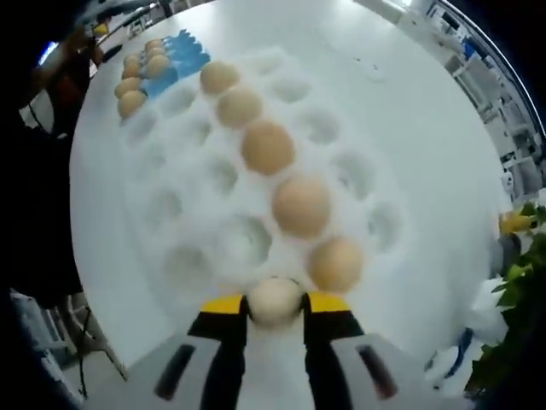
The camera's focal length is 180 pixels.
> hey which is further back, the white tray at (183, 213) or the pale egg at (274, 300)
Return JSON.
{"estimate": "white tray"}
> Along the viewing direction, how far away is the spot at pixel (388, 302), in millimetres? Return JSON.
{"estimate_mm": 141}
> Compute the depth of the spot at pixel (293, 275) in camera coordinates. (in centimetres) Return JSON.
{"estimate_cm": 11.8}
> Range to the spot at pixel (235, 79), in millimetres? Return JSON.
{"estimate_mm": 139}
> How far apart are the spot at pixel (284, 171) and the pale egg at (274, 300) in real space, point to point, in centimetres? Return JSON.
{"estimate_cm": 8.6}
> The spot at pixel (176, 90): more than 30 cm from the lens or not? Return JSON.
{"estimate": false}
